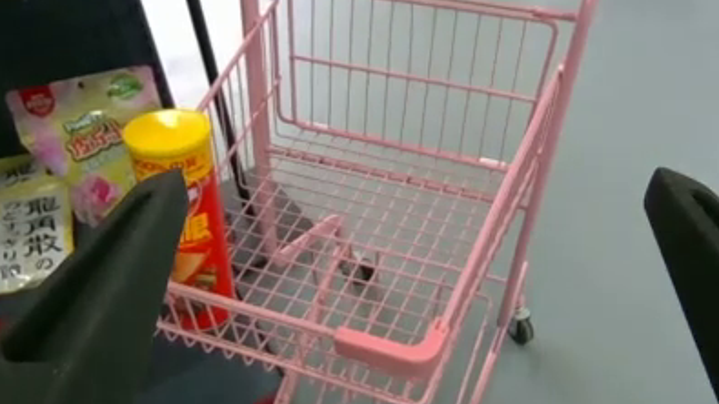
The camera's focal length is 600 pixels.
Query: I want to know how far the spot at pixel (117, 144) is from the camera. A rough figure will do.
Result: Along the camera's viewing axis, the spot at pixel (117, 144) is 30 inches out.
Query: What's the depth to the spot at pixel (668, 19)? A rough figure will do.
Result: The estimated depth of the spot at pixel (668, 19) from the camera is 86 inches.
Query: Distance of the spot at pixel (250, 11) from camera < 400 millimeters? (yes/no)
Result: No.
